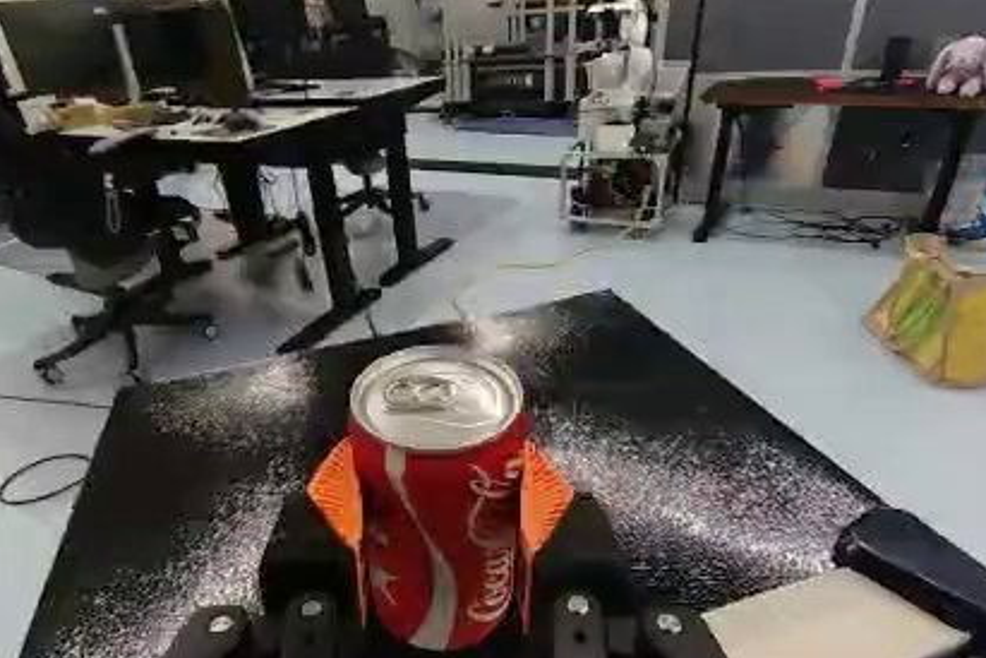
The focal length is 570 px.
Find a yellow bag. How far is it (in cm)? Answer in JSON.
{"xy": [944, 318], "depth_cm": 166.7}
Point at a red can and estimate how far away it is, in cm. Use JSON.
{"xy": [437, 426], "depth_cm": 17.0}
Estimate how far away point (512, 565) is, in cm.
19.9
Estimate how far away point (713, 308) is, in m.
2.211
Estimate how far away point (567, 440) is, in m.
0.396
